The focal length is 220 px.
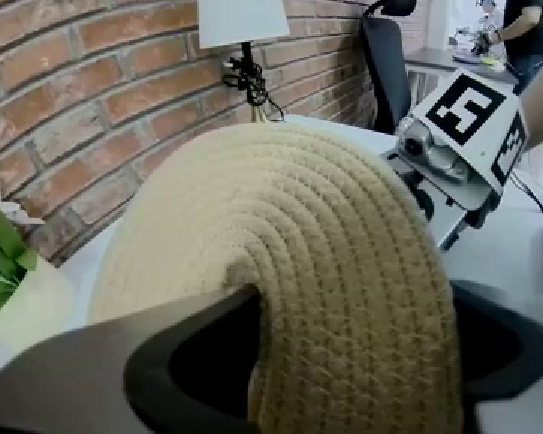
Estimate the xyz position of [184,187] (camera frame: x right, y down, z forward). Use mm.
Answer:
(-41, -13, 108)

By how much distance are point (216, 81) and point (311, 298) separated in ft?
1.594

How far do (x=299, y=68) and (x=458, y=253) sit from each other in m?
0.629

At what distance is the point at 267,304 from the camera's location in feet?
0.295

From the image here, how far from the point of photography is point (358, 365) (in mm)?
69

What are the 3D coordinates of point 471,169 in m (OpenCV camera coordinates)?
(0.154, -0.032, 0.128)

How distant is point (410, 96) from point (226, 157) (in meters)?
1.248

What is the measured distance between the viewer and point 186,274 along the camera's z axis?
4.13 inches

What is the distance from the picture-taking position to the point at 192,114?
17.09 inches

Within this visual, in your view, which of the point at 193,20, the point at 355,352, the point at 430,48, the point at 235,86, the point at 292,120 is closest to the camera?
the point at 355,352

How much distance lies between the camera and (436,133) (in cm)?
13.8

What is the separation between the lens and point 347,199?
0.076m

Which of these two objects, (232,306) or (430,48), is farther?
(430,48)

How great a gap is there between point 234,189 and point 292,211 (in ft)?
0.098

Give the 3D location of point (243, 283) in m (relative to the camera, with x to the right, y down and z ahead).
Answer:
(-0.012, 0.027, 0.097)

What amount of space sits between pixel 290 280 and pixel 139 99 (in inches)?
16.46

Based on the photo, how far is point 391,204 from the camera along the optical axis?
6.8 cm

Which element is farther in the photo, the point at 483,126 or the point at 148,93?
the point at 148,93

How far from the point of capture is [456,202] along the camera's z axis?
13.7 cm

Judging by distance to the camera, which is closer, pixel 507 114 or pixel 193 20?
pixel 507 114

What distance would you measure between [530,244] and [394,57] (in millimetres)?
946

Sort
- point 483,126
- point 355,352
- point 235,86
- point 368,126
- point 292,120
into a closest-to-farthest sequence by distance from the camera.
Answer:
point 355,352 < point 483,126 < point 235,86 < point 292,120 < point 368,126

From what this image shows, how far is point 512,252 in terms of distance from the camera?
19.3cm
